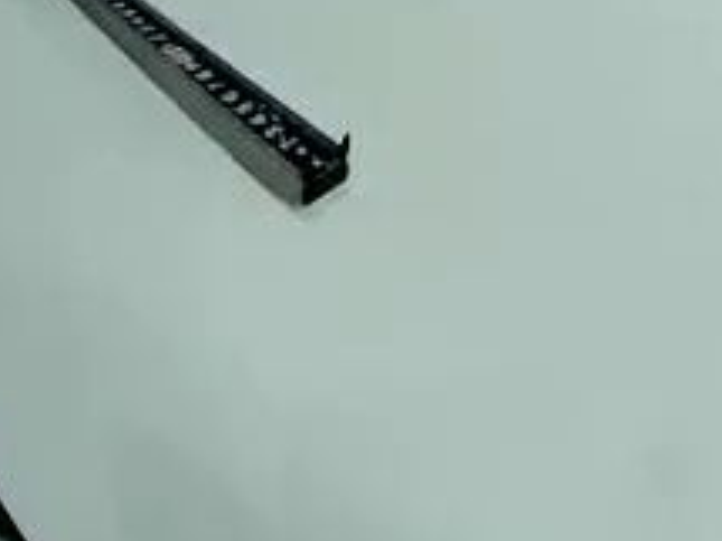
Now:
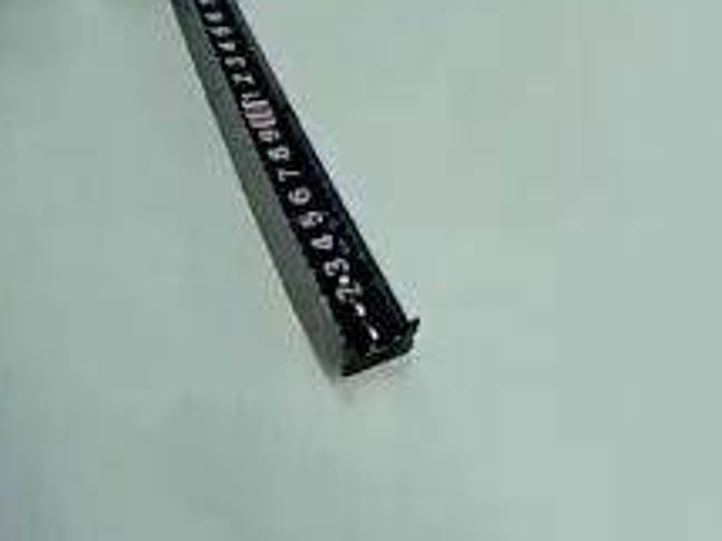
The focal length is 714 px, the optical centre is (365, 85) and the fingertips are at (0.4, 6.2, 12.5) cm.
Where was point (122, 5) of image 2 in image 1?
[37, 16]
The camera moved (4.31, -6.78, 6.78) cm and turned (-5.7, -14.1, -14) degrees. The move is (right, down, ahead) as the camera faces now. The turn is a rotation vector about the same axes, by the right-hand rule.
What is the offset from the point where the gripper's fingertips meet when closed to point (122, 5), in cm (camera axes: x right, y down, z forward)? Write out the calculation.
Match in image 1: (37, 16)
Lens distortion: too large to triangulate
Depth ~ 31.6 cm
Right of the camera ~ -11.3 cm
Down from the camera ~ -3.7 cm
From the fingertips = (right, down, depth) - fingertips = (-11.3, -3.7, 31.6) - (0.4, 6.2, 12.5) = (-11.7, -9.9, 19.1) cm
Between the fingers? no
